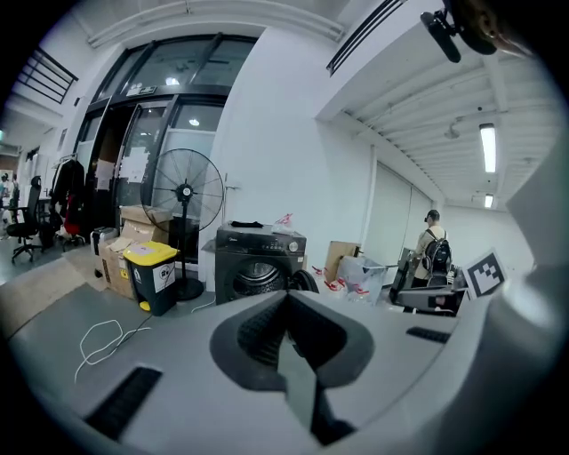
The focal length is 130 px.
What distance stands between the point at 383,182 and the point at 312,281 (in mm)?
2622

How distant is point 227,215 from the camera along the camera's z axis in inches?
56.75

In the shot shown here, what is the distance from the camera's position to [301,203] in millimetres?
1676

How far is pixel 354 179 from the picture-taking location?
6.188ft

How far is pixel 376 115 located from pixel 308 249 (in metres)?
2.229

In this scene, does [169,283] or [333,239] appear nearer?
[169,283]

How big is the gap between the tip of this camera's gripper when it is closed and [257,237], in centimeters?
72.9

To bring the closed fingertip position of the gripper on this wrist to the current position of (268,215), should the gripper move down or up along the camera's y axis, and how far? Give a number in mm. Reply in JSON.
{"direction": "up", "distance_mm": 189}

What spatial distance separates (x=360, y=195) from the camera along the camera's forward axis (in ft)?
6.419

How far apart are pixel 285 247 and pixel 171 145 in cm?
212.7

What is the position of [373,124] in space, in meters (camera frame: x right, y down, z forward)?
(1.400, -1.625, 1.598)

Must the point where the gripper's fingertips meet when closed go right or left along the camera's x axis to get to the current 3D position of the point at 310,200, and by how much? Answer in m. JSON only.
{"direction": "right", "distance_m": 0.318}

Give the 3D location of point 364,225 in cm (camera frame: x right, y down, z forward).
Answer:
(129.2, -2.8, 203.3)

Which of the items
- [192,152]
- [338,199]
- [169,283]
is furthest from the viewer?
[338,199]

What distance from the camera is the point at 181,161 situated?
3.816 feet

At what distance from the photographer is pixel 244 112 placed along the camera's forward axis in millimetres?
1306

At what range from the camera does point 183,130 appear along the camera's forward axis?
139.9cm

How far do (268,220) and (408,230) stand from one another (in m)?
3.479

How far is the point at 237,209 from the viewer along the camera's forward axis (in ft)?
4.820

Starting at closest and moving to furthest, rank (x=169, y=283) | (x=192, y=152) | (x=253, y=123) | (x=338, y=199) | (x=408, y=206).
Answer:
1. (x=169, y=283)
2. (x=192, y=152)
3. (x=253, y=123)
4. (x=338, y=199)
5. (x=408, y=206)

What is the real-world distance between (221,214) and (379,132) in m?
2.769

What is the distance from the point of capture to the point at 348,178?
184.8 cm

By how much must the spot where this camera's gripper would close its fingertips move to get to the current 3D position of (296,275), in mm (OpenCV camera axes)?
(55, 227, 644)

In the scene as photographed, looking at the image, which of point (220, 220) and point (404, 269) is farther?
point (404, 269)

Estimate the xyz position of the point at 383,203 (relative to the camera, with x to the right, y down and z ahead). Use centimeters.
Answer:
(189.2, -44.6, 224.6)

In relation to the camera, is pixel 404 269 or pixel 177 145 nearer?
pixel 177 145

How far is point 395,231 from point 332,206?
1918 mm
